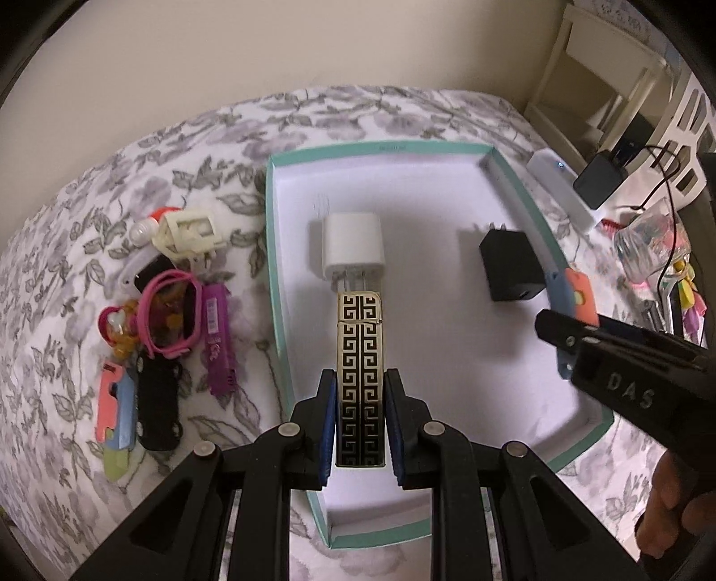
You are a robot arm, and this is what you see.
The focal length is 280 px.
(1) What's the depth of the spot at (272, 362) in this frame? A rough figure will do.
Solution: 18 centimetres
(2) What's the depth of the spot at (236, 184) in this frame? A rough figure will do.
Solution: 23 centimetres
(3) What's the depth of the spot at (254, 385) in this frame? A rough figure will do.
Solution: 17 centimetres
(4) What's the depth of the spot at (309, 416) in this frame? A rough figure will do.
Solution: 9 centimetres
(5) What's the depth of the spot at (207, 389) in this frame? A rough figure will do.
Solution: 17 centimetres
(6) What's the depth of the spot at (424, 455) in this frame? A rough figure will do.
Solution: 7 centimetres
